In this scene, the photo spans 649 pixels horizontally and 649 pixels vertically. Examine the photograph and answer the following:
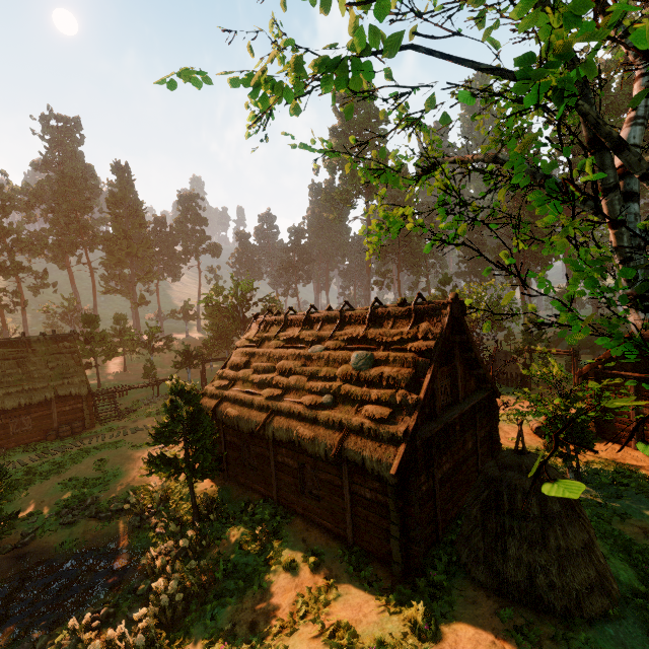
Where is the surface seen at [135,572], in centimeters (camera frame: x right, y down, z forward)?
(-709, 929, 1216)

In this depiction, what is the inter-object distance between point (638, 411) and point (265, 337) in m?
18.8

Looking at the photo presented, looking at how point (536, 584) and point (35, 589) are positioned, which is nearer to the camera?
point (536, 584)

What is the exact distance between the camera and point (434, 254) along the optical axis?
71500 mm

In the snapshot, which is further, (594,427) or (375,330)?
(594,427)

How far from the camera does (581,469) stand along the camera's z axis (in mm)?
14609

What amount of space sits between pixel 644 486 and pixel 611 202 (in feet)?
47.9

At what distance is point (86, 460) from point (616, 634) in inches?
971

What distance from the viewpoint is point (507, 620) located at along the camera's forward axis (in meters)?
7.06

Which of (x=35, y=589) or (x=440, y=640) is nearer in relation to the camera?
(x=440, y=640)

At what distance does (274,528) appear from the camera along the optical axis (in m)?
12.2

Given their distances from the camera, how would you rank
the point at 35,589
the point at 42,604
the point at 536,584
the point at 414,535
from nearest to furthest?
the point at 536,584, the point at 414,535, the point at 42,604, the point at 35,589

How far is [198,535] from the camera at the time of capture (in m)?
11.9

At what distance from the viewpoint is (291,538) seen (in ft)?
37.2

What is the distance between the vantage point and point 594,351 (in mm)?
40250

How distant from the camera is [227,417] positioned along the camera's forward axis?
48.1 ft

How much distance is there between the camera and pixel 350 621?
25.4 feet

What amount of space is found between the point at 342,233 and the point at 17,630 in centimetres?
7396

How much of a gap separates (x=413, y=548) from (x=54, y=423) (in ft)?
91.7

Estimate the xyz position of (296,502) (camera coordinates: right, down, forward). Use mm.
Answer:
(-1086, 6933, 12641)

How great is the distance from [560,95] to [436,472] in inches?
418

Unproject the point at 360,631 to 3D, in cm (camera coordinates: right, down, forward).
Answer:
(82, 695, 736)

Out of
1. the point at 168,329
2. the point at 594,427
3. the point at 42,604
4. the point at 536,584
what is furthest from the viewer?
the point at 168,329
